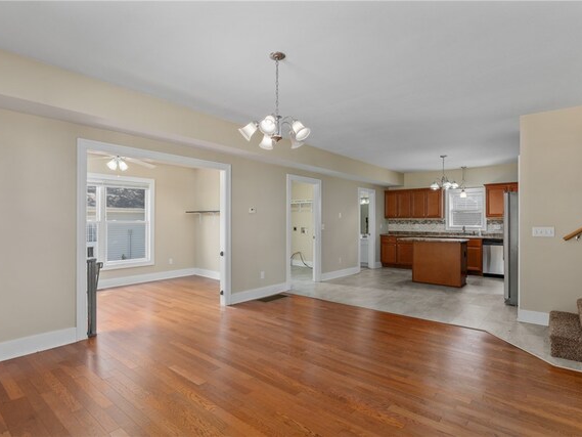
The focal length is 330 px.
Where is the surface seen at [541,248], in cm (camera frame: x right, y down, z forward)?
(310, 37, 416)

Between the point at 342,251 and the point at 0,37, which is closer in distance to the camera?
the point at 0,37

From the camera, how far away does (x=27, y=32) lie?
237cm

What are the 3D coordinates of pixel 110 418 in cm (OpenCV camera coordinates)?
(-120, 133, 214)

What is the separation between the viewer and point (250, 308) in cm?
489

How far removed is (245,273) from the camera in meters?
5.39

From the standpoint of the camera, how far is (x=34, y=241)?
3.21 metres

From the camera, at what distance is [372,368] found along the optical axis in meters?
2.93

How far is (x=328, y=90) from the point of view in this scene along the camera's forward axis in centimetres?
350

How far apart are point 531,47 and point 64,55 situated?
3.82 m

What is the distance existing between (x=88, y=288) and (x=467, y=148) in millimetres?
6576

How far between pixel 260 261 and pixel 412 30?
4.14 m

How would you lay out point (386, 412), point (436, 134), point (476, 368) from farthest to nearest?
1. point (436, 134)
2. point (476, 368)
3. point (386, 412)

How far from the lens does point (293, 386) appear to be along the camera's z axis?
8.53 ft

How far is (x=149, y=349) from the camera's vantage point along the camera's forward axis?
3.29 meters

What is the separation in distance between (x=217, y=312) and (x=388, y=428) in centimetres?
305

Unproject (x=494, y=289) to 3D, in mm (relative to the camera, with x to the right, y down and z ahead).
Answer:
(3804, 1322, 6261)

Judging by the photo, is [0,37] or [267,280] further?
[267,280]

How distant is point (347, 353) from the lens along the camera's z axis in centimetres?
326

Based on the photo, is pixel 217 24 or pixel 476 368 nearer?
pixel 217 24

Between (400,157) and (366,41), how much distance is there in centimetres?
486

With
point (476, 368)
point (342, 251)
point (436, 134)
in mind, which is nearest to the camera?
point (476, 368)

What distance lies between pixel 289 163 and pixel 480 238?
496cm
